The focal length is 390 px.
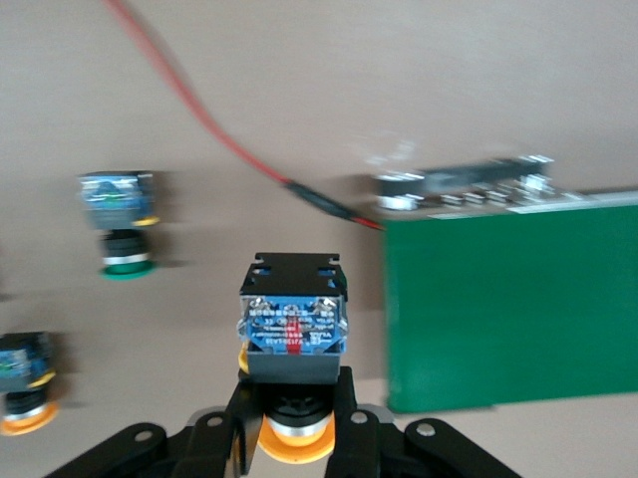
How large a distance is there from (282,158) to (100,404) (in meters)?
0.286

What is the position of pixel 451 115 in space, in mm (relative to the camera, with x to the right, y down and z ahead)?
(95, -95, 285)

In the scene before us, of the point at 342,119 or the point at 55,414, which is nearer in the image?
the point at 342,119

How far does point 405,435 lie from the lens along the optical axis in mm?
109

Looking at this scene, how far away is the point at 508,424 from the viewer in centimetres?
38.3

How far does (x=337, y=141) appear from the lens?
0.945 feet

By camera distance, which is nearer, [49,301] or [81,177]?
[81,177]

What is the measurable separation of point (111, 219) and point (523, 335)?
0.986 ft

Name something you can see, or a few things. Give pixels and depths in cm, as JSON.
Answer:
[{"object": "yellow-capped button", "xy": [293, 334], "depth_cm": 13.1}, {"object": "green-capped button", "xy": [119, 221], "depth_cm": 27.3}]

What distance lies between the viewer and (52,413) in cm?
33.7

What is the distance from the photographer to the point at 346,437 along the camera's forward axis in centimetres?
10.5

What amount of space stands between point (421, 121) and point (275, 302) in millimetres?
210

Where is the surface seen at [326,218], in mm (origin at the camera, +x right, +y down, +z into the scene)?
(3, -20, 307)

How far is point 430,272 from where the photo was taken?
0.828 feet

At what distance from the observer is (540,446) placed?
39.4 centimetres

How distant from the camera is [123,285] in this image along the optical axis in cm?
32.0

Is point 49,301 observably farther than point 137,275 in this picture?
Yes

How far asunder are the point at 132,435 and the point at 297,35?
0.255m
